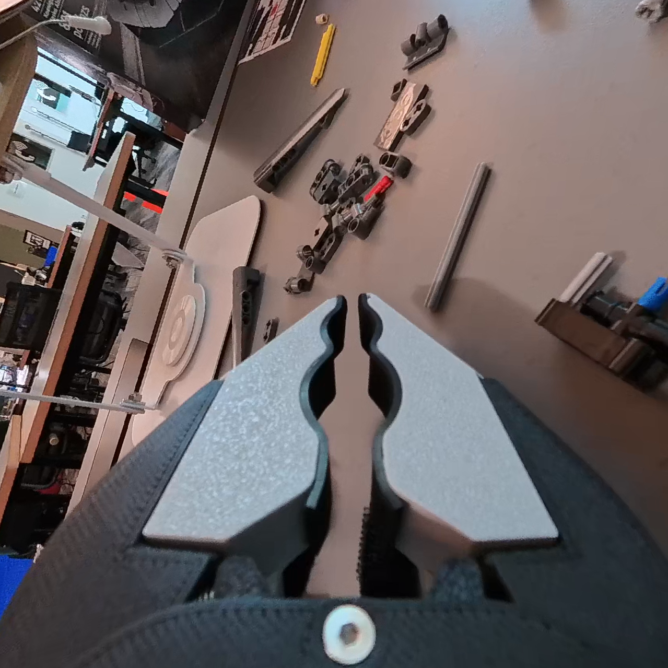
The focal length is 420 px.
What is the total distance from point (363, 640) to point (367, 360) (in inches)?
5.10

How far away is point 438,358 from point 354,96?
0.21m

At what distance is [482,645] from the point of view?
0.153 feet

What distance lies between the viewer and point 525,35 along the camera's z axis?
0.15 m

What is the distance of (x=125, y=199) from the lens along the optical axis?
15.103 ft

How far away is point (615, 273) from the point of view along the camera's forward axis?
107 mm

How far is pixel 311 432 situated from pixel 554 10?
17.0 centimetres

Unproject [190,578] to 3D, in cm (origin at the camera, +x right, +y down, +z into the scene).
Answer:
(-2.0, 3.4, 5.9)

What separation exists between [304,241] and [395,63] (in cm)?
10.4

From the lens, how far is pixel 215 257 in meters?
0.36

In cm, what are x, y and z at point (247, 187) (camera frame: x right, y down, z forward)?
(-7.0, -12.2, 35.7)

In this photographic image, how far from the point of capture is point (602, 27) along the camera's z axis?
13.0cm

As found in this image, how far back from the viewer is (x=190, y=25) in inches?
20.69

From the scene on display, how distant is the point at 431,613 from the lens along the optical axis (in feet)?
0.16

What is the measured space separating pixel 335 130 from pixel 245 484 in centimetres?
23.8

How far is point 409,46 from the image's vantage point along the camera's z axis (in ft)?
0.67

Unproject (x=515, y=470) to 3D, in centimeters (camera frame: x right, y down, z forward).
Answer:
(3.2, 2.4, 7.2)

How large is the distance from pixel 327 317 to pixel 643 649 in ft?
0.30
